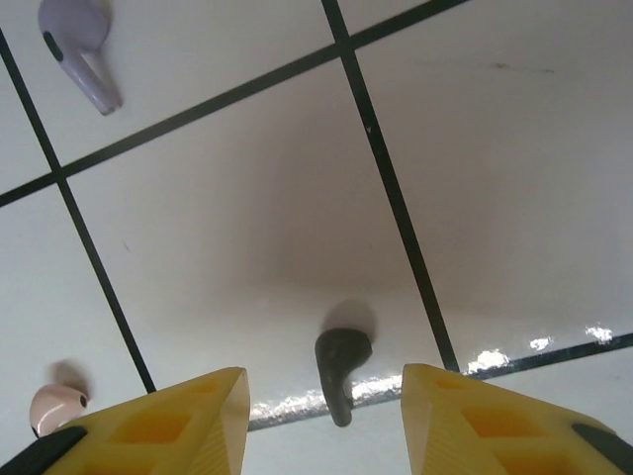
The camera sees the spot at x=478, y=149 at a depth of 10.3 cm.
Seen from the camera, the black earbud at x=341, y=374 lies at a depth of 11.7 cm.
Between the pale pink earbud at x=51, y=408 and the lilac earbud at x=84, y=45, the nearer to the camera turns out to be the lilac earbud.
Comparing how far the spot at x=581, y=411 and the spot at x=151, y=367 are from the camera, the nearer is the spot at x=581, y=411.
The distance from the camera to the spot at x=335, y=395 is 11.9 cm.
